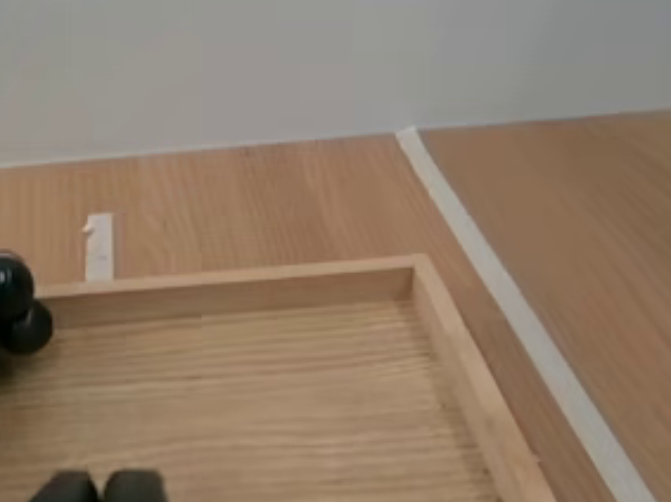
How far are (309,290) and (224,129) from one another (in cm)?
16.1

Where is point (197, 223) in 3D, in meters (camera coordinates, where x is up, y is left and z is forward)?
(0.013, 0.065, 0.424)

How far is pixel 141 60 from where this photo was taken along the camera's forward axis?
0.454 metres

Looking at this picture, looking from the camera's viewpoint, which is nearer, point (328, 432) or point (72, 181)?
point (328, 432)

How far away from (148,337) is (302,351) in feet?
0.190

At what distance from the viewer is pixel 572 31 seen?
495 mm

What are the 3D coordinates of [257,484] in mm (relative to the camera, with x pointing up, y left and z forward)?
(-72, 25, 281)

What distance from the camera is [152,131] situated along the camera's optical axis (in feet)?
1.562

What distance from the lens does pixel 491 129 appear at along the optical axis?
0.511 metres

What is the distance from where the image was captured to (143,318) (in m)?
0.345

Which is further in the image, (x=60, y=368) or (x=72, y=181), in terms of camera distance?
(x=72, y=181)

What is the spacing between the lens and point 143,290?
1.115ft

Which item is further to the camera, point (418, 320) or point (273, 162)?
point (273, 162)

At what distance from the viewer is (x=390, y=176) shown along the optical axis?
46.6 cm

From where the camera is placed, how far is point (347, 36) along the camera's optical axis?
1.544 feet

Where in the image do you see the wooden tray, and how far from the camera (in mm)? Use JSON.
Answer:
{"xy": [344, 443], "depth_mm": 298}

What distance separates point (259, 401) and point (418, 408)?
0.053m

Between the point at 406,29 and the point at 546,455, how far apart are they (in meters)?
0.247
